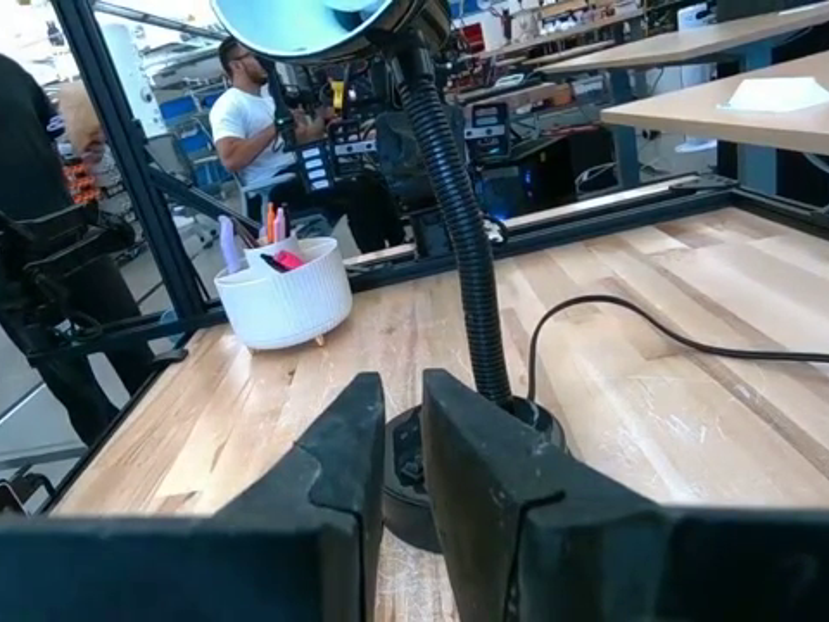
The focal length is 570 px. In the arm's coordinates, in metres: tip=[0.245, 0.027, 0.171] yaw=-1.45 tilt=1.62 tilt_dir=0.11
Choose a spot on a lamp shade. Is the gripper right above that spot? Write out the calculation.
Lamp shade: pixel (299, 31)
Where the gripper would land: below the image
Offset right in the image ~ -0.012 m
Offset up in the image ~ 0.212 m
Image right, in the arm's axes = (cos(yaw), sin(yaw)) = (cos(-1.45), sin(-1.45)) = (0.121, -0.993)
Image up, in the arm's axes = (-sin(yaw), cos(yaw)) = (0.993, 0.121)
Move = offset right * image right + offset up * image up = -0.012 * (0.121, -0.993) + 0.212 * (0.993, 0.121) = (0.209, 0.038) m
Target = tip + move = (0.245, 0.027) + (0.209, 0.038) = (0.454, 0.065) m
Distance to move = sqrt(0.209**2 + 0.038**2) = 0.212 m
Lined up (within 0.02 m)? 0.212 >= 0.02, so no
